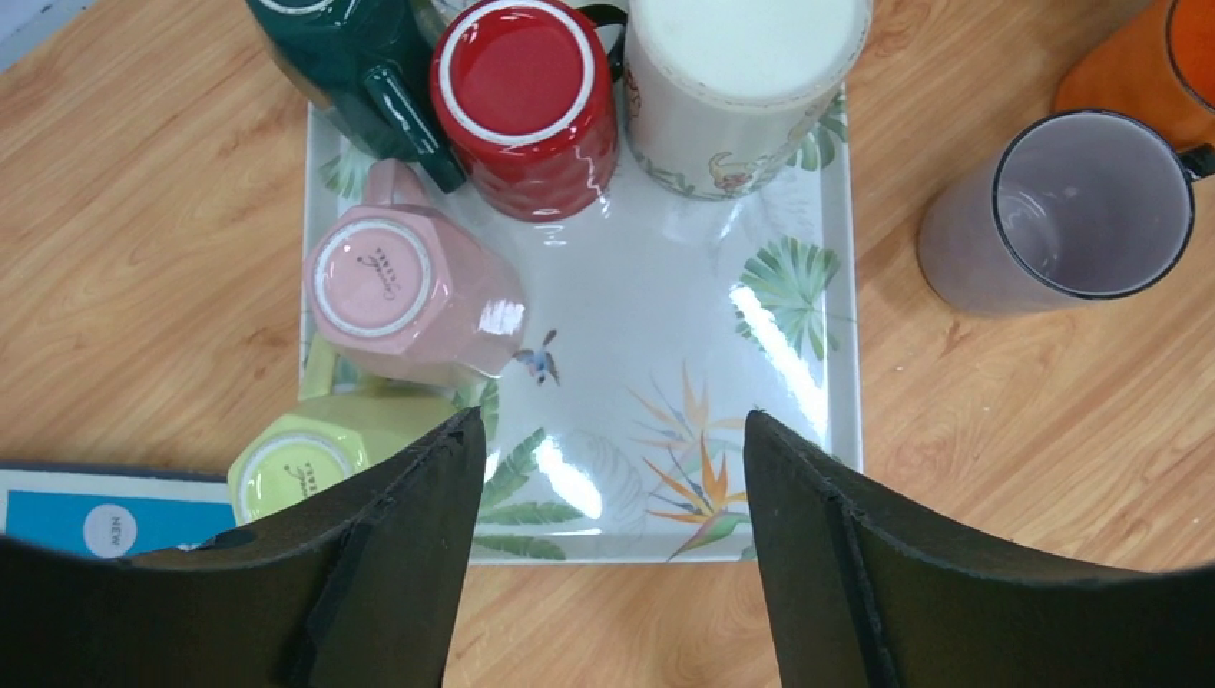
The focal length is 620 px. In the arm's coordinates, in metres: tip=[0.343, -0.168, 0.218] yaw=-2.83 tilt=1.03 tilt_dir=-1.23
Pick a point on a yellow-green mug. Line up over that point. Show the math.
Yellow-green mug: at (343, 430)
Spot straight below the gripper: (631, 429)
Error right in the picture ≈ -0.110 m
Error up in the picture ≈ -0.003 m
Picture right, in the arm's axes = (cos(yaw), sin(yaw)) = (cos(-2.83), sin(-2.83)) = (-0.952, -0.307)
Picture up, in the arm's axes = (-sin(yaw), cos(yaw)) = (0.307, -0.952)
Move = error right * picture right + error up * picture up = -0.110 * (-0.952, -0.307) + (-0.003) * (0.307, -0.952) = (0.104, 0.037) m
Goal = tip + move = (0.343, -0.168) + (0.104, 0.037) = (0.447, -0.131) m
Distance to move = sqrt(0.104^2 + 0.037^2) = 0.110 m
Lined up already (within 0.02 m)? 0.110 >= 0.02, so no
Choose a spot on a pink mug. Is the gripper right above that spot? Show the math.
Pink mug: at (416, 297)
Spot straight below the gripper: (631, 429)
Error right in the picture ≈ -0.082 m
Error up in the picture ≈ 0.049 m
Picture right, in the arm's axes = (cos(yaw), sin(yaw)) = (cos(-2.83), sin(-2.83)) = (-0.952, -0.307)
Picture up, in the arm's axes = (-sin(yaw), cos(yaw)) = (0.307, -0.952)
Move = error right * picture right + error up * picture up = -0.082 * (-0.952, -0.307) + 0.049 * (0.307, -0.952) = (0.093, -0.021) m
Goal = tip + move = (0.343, -0.168) + (0.093, -0.021) = (0.436, -0.189) m
Distance to move = sqrt(0.093^2 + (-0.021)^2) = 0.095 m
Lined up (within 0.02 m)? 0.095 >= 0.02, so no
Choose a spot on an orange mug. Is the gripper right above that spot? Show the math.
Orange mug: at (1145, 78)
Spot straight below the gripper: (631, 429)
Error right in the picture ≈ 0.249 m
Error up in the picture ≈ 0.171 m
Picture right, in the arm's axes = (cos(yaw), sin(yaw)) = (cos(-2.83), sin(-2.83)) = (-0.952, -0.307)
Picture up, in the arm's axes = (-sin(yaw), cos(yaw)) = (0.307, -0.952)
Move = error right * picture right + error up * picture up = 0.249 * (-0.952, -0.307) + 0.171 * (0.307, -0.952) = (-0.185, -0.239) m
Goal = tip + move = (0.343, -0.168) + (-0.185, -0.239) = (0.158, -0.407) m
Distance to move = sqrt((-0.185)^2 + (-0.239)^2) = 0.302 m
Lined up (within 0.02 m)? 0.302 >= 0.02, so no
